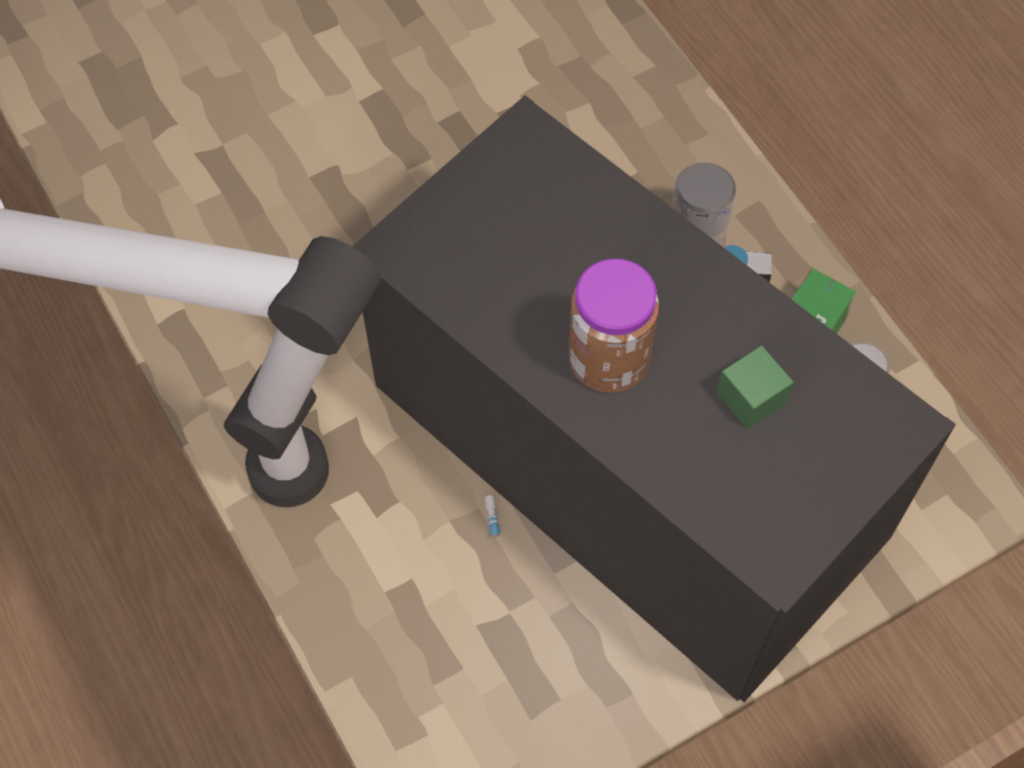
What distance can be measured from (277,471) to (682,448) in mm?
459

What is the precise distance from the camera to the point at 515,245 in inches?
60.37

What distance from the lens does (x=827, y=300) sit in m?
1.753

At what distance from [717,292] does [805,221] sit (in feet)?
1.335

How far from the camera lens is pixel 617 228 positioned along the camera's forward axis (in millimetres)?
1541

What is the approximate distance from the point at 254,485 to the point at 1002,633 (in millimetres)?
1307

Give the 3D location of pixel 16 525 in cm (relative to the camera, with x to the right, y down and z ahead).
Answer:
(-77.8, 22.2, 256.1)

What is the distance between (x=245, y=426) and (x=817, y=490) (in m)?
0.543

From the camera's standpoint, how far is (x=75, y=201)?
189.1cm

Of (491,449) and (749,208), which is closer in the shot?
(491,449)

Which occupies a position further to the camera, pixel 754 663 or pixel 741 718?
pixel 741 718

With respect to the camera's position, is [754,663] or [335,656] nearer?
[754,663]

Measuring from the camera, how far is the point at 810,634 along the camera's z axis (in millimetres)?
1657

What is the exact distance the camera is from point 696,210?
1.742 metres

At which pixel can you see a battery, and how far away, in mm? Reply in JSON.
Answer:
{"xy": [492, 516], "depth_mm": 1704}

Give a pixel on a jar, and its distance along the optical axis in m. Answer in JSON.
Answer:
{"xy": [612, 325], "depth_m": 1.356}

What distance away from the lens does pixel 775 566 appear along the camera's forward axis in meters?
1.391

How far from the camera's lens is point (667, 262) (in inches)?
60.02

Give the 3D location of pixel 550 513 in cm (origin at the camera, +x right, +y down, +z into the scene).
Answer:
(3.9, 13.1, 164.4)
